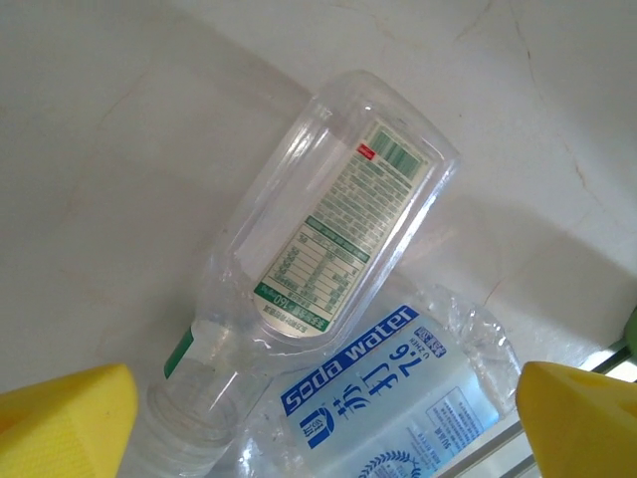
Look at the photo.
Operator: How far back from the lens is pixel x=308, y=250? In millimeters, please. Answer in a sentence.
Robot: The camera is separated from pixel x=308, y=250 by 128 mm.
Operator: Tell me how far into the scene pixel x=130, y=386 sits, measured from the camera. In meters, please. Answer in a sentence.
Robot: In this image, the depth of pixel x=130, y=386 is roughly 0.093 m.
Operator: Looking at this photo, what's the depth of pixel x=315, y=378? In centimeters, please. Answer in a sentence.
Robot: The range from the camera to pixel x=315, y=378 is 18.1 cm.
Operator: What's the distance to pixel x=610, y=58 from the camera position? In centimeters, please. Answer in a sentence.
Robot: The range from the camera to pixel x=610, y=58 is 21.9 cm.
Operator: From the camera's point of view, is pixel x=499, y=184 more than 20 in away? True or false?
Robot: False
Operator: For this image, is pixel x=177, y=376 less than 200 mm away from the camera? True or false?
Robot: True
